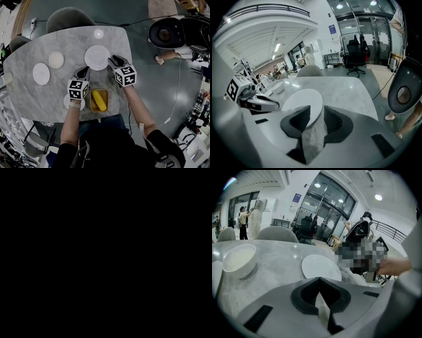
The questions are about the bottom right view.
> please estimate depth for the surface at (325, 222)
I'd estimate 2.99 m.
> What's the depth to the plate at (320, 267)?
It's 0.19 m away.
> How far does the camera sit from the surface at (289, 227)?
2.18 m or so.
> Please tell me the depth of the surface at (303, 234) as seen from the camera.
Maybe 1.76 m.
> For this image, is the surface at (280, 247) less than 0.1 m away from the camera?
no
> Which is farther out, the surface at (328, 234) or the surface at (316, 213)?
I'd go with the surface at (328, 234).
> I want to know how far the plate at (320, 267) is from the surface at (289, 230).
About 0.34 m.
